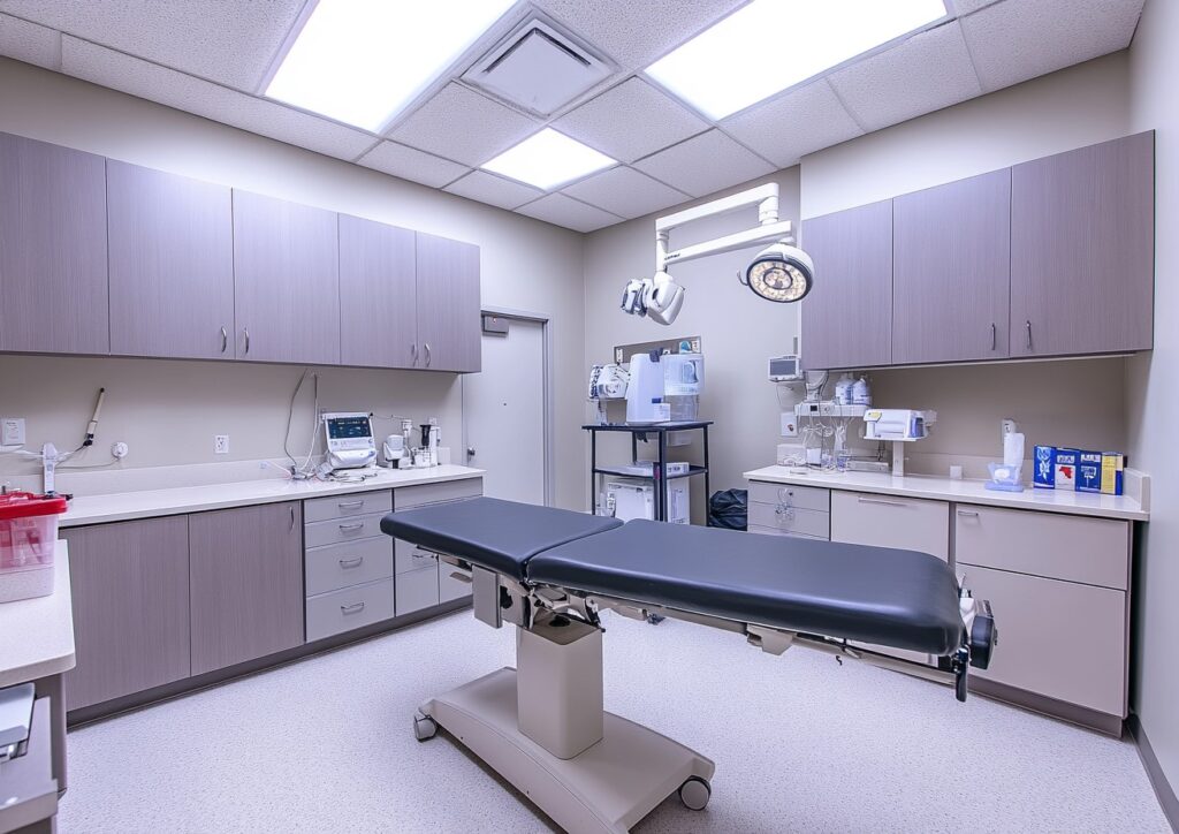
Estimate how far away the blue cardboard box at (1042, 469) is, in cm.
253.7
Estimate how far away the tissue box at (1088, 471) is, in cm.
241.6
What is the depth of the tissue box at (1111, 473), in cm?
234.8
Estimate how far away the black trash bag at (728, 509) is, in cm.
371.7
